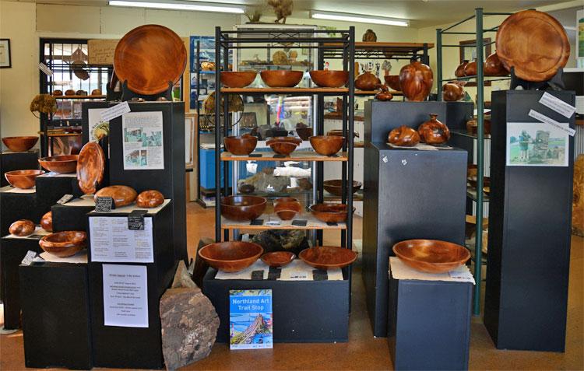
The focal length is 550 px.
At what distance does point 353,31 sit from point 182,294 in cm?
177

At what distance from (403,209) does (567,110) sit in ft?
3.10

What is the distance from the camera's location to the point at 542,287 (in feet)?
9.36

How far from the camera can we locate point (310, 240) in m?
4.36

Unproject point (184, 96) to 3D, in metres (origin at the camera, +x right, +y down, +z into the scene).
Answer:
(-1.43, -1.19, 7.36)

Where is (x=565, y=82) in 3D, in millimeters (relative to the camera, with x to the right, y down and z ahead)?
(2916, -1095, 5871)

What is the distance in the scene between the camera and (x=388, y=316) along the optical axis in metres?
2.95

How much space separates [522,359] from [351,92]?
1.70 metres

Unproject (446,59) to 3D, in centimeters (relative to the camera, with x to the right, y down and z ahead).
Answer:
(273, -223, 973)

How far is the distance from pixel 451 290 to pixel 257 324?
1.02 m

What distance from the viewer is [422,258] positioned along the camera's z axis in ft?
9.18

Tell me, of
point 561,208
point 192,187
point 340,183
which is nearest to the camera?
point 561,208

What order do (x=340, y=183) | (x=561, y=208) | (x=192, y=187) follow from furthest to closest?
(x=192, y=187) → (x=340, y=183) → (x=561, y=208)

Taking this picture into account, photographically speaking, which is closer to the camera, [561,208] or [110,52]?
[561,208]

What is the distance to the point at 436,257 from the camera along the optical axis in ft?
9.19

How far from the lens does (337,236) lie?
544cm

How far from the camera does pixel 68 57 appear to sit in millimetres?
7457

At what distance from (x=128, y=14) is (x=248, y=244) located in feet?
18.5

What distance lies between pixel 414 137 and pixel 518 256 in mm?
829

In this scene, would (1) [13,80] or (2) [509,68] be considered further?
(1) [13,80]

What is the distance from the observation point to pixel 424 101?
3371 millimetres

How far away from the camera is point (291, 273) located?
307cm

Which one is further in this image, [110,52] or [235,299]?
[110,52]
